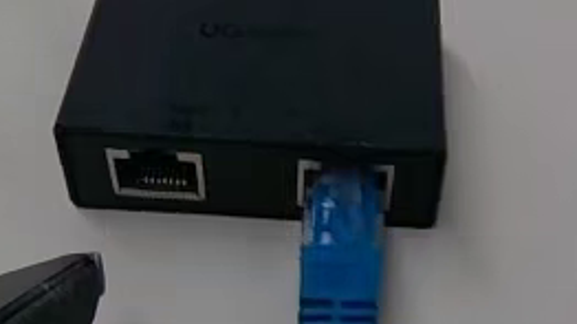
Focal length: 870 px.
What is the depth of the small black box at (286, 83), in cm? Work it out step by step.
Physical size ≈ 5.4 cm
Opposite edges: (74, 71), (441, 92)
Apparent size = √((441 - 74)² + (92 - 71)²) = 368 px
Depth = focal length × physical size / apparent size = 870 × 5.4 / 368 = 12.8 cm
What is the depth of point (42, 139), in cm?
14.3
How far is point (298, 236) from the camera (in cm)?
13.3
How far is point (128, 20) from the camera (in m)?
0.136
